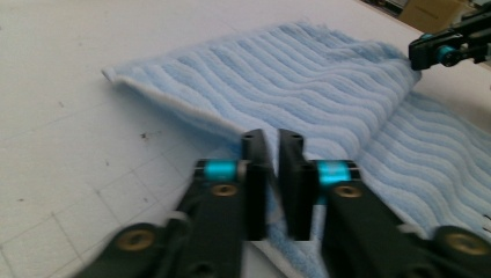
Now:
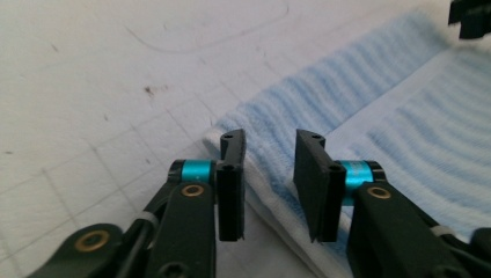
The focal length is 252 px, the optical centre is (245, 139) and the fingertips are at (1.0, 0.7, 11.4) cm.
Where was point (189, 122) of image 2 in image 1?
[181, 162]
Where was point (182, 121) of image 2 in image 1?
[175, 161]
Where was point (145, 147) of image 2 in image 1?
[143, 187]
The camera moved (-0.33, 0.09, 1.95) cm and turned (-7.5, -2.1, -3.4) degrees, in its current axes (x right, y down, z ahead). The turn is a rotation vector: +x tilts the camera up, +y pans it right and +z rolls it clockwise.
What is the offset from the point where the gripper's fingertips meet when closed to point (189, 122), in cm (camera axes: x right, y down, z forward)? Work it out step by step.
In image 1: (181, 162)
Lens distortion: small
With the camera's turn undone = (181, 162) rotated by (7.5, 2.1, 3.4) degrees = (191, 125)
Parallax in y = 125 - 122 = 3 px, too small to triangulate
Depth by eye ≈ 13.5 cm
Right of the camera = (x - centre x) · depth / focal length = (189 - 245) · 13.5 / 252 = -3.0 cm
Down from the camera = (y - centre y) · depth / focal length = (122 - 139) · 13.5 / 252 = -0.9 cm
Offset = (right, down, depth) - fingertips = (-3.0, -0.9, 13.5) - (1.0, 0.7, 11.4) = (-4.0, -1.6, 2.1) cm
Would the fingertips close on that exact spot? no
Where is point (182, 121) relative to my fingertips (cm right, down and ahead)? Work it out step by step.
In image 1: (175, 161)
Lens distortion: small
With the camera's turn undone = (175, 161) rotated by (7.5, 2.1, 3.4) degrees = (185, 124)
Parallax in x = 185 - 182 = 3 px, too small to triangulate
Depth by eye ≈ 13.4 cm
Right of the camera = (x - centre x) · depth / focal length = (182 - 245) · 13.4 / 252 = -3.4 cm
Down from the camera = (y - centre y) · depth / focal length = (121 - 139) · 13.4 / 252 = -1.0 cm
Offset = (right, down, depth) - fingertips = (-3.4, -1.0, 13.4) - (1.0, 0.7, 11.4) = (-4.4, -1.7, 2.0) cm
Would the fingertips close on that exact spot? no
